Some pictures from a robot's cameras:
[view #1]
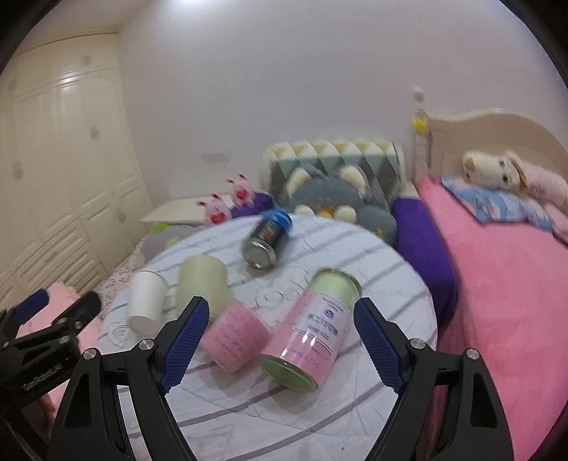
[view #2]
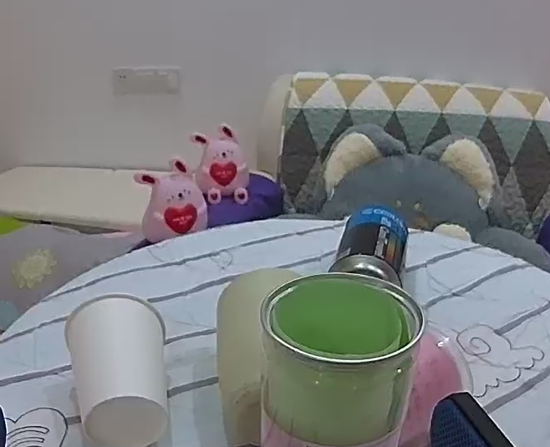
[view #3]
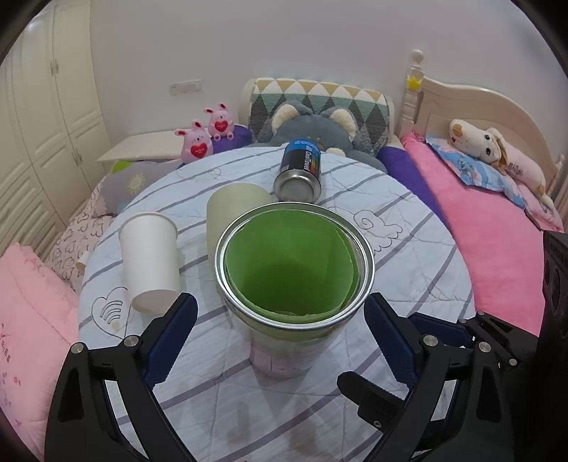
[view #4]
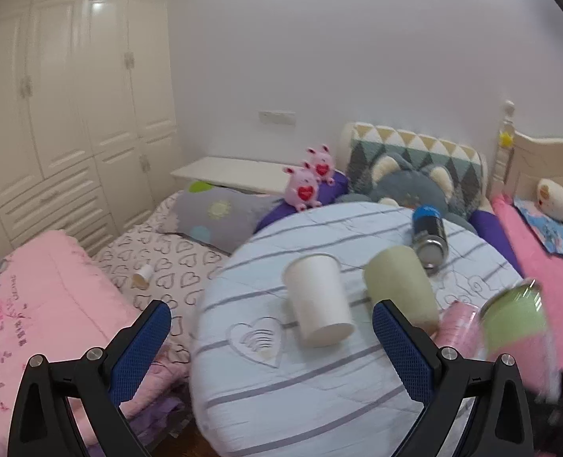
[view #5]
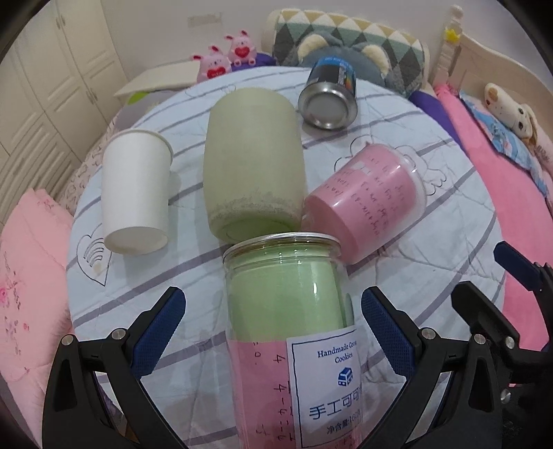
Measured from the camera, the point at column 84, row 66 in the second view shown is 1599 millimetres away.
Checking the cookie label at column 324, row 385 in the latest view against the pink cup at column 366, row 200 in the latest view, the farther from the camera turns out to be the pink cup.
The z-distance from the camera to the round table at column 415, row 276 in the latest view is 141 millimetres.
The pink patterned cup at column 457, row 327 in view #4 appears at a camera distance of 192 millimetres.
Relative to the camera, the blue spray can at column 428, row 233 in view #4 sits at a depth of 335 millimetres.
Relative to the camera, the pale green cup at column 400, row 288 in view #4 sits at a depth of 242 millimetres.
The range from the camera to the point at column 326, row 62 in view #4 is 1090 millimetres.
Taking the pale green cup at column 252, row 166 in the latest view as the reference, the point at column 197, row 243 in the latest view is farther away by 41 millimetres.
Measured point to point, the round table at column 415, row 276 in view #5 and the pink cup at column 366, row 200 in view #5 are 86 millimetres apart.
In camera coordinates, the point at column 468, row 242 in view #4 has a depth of 398 millimetres.
